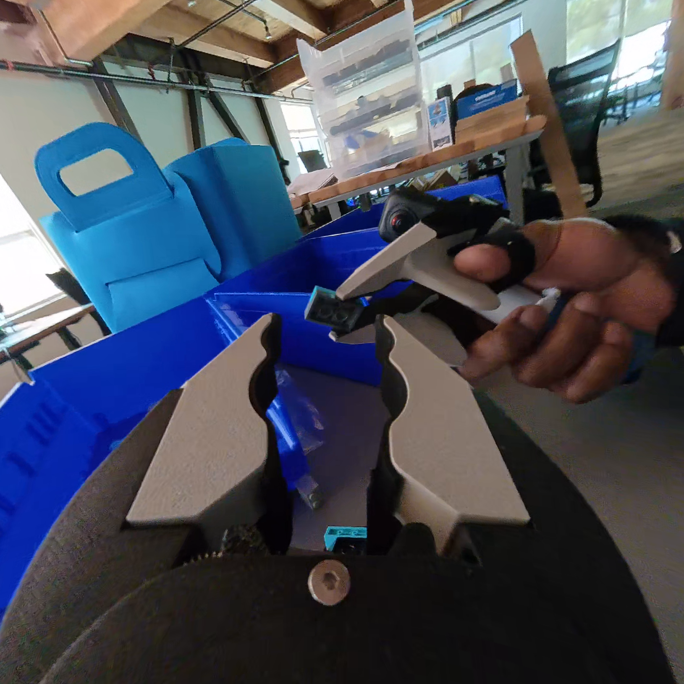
Which is farther out, the point at column 161, row 528 or the point at column 17, row 108?
the point at column 17, row 108
Give me the range from the camera to the point at column 576, row 118. (in cm)
169.7 cm
Which has the larger depth value, the point at column 226, row 281 or the point at column 636, row 123?
the point at column 636, row 123
Estimate the camera's range to the point at column 300, row 294. (in cm)
31.2 cm
The point at column 485, row 417 is how far from the camera? (in cm)
8.5 cm
What's the 3D distance the point at column 17, row 108 to the point at column 636, row 123? (in cm)
756.1 cm
